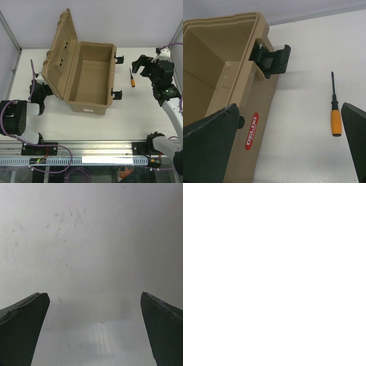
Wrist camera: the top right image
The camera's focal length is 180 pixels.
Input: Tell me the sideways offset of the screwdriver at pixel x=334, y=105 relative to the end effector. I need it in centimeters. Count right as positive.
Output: 9.6
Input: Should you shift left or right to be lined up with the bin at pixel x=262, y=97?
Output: left
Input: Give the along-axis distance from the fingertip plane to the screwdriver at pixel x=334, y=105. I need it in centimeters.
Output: 13.6
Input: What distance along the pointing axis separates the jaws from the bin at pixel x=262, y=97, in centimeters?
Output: 15.1
